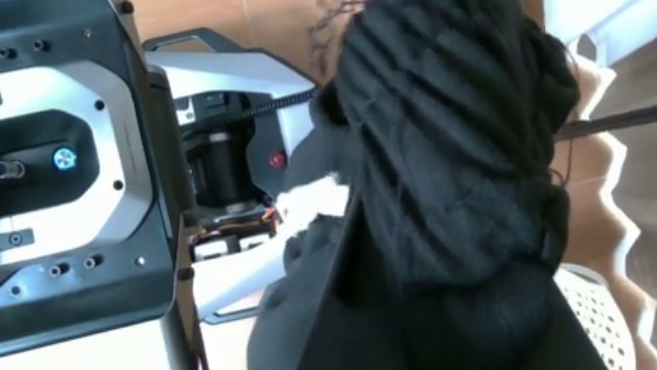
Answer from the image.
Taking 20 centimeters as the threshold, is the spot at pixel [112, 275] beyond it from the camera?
Yes

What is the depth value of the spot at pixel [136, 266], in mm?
394 millimeters

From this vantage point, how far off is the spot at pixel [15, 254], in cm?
38.4 centimeters

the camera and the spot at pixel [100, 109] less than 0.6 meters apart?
Yes

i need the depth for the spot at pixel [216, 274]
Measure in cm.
101.1 centimeters

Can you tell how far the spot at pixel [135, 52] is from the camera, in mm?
415 millimeters

